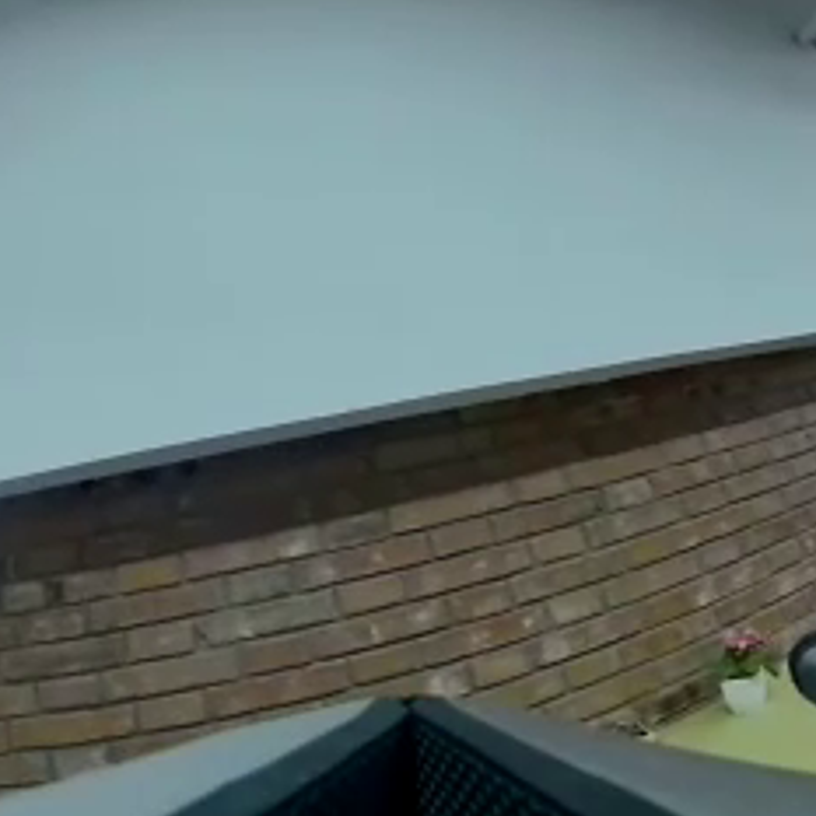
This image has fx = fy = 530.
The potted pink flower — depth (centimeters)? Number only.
77.8
